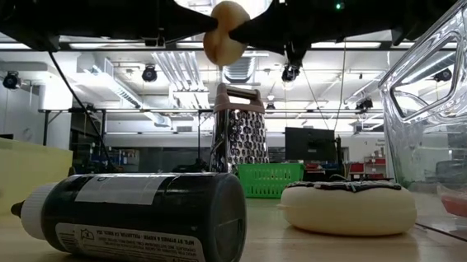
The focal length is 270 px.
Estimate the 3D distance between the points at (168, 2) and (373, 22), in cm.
24.4
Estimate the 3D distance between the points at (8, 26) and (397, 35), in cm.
46.2
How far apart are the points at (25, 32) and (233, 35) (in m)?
0.259
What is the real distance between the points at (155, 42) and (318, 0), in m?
0.239
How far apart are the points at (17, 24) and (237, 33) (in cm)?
26.5
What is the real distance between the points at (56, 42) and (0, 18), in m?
0.059
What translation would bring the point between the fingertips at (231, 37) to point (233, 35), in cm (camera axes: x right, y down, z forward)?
0.2, 0.1, -0.7
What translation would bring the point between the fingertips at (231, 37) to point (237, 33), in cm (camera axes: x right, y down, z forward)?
0.8, -0.1, -1.0
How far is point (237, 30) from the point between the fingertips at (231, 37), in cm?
1.4
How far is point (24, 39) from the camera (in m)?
0.343
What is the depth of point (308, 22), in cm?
28.4
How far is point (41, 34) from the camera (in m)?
0.310
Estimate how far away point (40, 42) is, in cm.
35.5
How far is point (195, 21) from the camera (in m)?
0.349
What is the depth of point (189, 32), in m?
0.349
